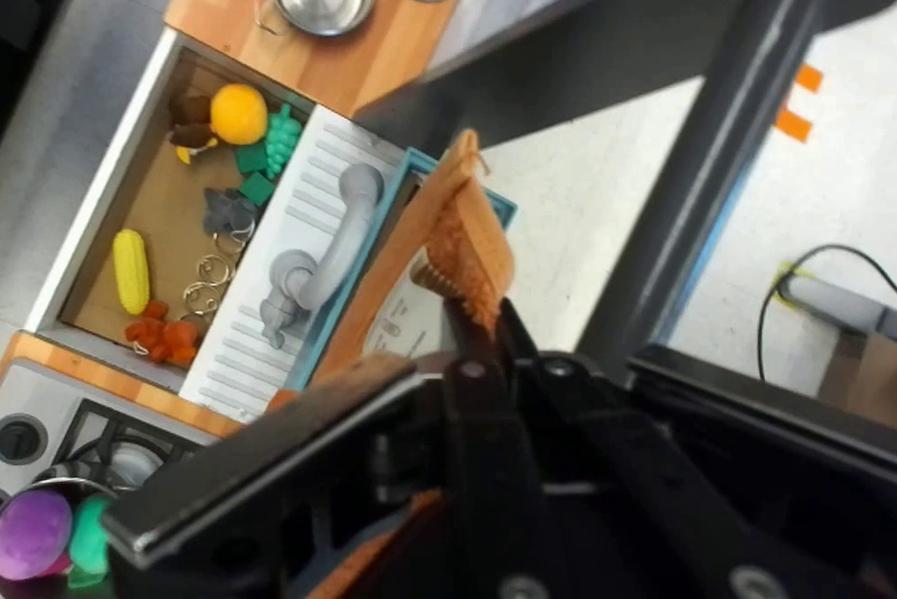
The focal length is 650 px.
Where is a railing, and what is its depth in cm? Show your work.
Pixel: (711, 163)
Opposite edges: (673, 145), (740, 178)
Apparent size = sqrt((740 - 673)**2 + (178 - 145)**2) = 75 px
Physical size ~ 2.0 cm
Distance = focal length * physical size / apparent size = 650 * 2.0 / 75 = 17.3 cm
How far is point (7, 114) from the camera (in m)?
1.105
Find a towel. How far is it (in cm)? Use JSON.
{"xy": [471, 234], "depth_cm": 16.1}
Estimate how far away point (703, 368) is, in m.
0.127
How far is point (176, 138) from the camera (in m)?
0.648
